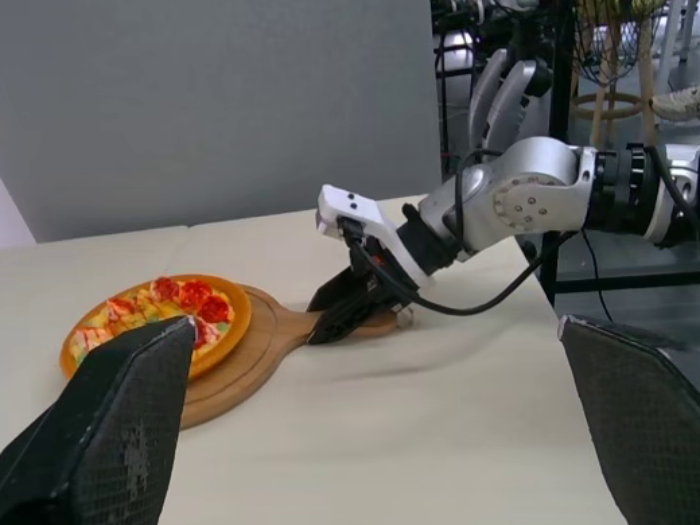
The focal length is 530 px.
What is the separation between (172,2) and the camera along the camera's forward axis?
635 mm

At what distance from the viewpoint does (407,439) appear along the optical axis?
0.349m

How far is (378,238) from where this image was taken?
40.1 centimetres

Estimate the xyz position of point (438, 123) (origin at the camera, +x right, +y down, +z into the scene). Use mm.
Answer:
(116, -184, 708)

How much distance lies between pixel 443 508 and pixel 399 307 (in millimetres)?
171

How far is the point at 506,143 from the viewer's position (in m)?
0.421

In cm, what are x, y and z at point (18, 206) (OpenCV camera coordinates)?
(-50.8, -8.6, 78.7)

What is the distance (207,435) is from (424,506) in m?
0.163

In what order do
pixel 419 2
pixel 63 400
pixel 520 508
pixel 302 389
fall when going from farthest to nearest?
1. pixel 419 2
2. pixel 302 389
3. pixel 520 508
4. pixel 63 400

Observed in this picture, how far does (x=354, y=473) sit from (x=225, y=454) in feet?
0.304

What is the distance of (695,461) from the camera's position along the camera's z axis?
0.066 meters

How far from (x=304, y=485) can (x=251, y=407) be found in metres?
0.085

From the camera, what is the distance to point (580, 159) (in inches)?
14.15

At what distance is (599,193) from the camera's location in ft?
1.173

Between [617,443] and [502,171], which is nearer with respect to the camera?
[617,443]

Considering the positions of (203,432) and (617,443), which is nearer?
(617,443)

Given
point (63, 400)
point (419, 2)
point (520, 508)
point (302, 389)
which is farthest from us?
point (419, 2)

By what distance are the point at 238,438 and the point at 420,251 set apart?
193 millimetres

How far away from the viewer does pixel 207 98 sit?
690mm

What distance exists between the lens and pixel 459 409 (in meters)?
0.363

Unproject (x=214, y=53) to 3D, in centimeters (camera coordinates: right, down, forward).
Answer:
(-17.0, -26.2, 66.4)
